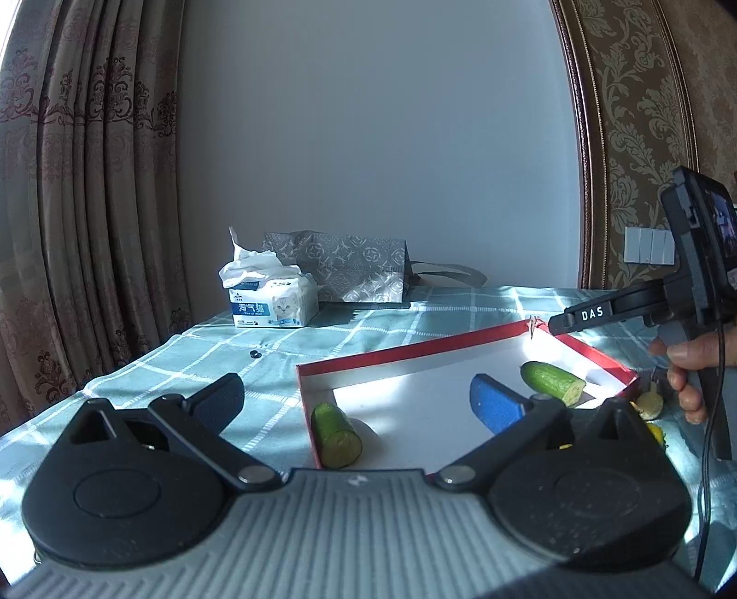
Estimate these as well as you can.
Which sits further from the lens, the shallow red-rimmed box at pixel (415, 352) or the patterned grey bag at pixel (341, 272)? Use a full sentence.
Of the patterned grey bag at pixel (341, 272) and the shallow red-rimmed box at pixel (415, 352), the more distant from the viewpoint is the patterned grey bag.
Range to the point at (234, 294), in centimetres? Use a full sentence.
The camera sees the point at (234, 294) at a depth of 55.8 centimetres.
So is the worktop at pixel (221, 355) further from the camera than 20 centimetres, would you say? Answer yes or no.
Yes
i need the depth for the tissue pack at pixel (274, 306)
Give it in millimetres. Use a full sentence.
The camera sees the tissue pack at pixel (274, 306) at a depth of 547 millimetres.
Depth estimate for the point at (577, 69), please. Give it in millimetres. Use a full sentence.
Seen from the camera, the point at (577, 69) lies at a depth of 572 millimetres.
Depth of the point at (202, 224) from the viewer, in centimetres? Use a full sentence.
The z-distance from the camera to the point at (202, 224) is 109.6 centimetres.
